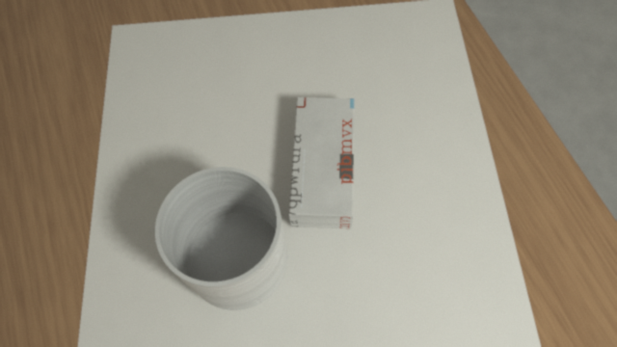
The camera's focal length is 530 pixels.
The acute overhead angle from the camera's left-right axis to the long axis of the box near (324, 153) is 87 deg.
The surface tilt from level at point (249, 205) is 89 deg.
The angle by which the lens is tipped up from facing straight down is 25 deg.
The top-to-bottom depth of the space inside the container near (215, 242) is 70 millimeters.
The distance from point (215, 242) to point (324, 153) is 103 millimeters.
